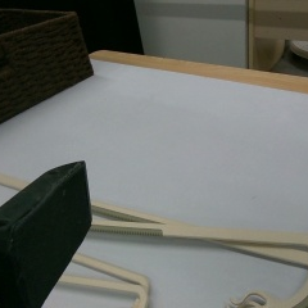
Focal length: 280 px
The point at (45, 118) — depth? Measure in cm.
48.0 cm
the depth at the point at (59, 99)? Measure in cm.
52.6 cm
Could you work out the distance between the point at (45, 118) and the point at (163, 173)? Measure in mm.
258 mm
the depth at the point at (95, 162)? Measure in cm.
36.3 cm
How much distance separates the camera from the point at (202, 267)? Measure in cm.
22.3 cm
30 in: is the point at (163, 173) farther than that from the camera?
no
